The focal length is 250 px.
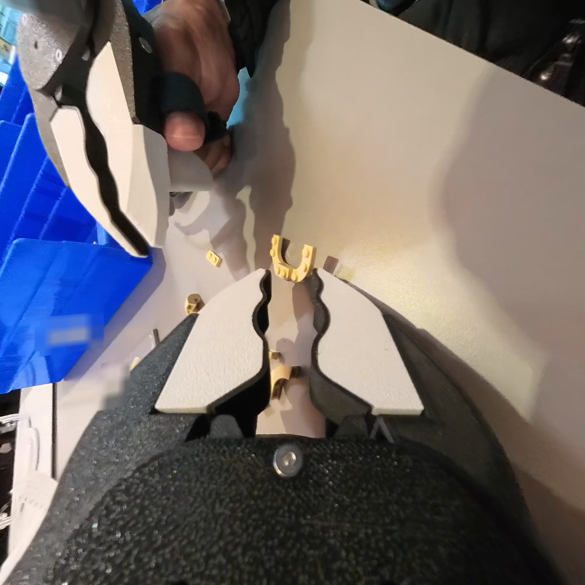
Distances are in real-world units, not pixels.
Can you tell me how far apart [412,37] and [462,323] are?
0.168 meters

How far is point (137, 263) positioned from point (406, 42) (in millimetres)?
281

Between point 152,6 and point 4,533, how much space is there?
2256 millimetres

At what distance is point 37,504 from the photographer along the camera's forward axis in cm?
27.0

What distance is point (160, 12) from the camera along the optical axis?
0.145 meters

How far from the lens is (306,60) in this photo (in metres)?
0.192

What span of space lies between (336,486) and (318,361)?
33 millimetres

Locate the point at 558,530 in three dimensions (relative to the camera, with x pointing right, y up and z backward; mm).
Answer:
(90, -81, -83)

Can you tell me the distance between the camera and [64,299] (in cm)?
24.5

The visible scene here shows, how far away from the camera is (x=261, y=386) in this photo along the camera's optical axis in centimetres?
7.1

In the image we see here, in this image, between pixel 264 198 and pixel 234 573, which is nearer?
pixel 234 573

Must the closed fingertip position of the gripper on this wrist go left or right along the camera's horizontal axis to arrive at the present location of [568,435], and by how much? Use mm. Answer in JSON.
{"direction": "right", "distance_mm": 97}

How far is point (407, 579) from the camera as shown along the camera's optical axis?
3.6 centimetres

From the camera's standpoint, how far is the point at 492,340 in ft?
0.334

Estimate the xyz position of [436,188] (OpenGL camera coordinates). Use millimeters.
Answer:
(73, 53, -124)

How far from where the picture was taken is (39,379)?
33.2 cm

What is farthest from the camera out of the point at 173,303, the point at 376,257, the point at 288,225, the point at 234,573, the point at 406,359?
the point at 173,303

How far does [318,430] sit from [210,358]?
0.092 metres

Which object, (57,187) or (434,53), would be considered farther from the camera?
(57,187)

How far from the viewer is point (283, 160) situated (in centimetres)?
18.8

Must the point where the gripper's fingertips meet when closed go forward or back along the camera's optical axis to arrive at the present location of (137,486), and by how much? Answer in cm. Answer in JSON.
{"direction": "back", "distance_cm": 9.8}

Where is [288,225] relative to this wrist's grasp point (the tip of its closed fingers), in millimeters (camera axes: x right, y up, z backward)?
(-2, 37, -31)

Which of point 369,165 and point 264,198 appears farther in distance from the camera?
point 264,198

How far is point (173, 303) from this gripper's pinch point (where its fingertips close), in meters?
0.150

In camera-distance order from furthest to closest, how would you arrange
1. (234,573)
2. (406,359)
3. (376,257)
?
(376,257) → (406,359) → (234,573)

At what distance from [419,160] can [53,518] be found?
180 mm

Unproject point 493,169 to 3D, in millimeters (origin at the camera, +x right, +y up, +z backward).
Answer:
(91, 56, -112)
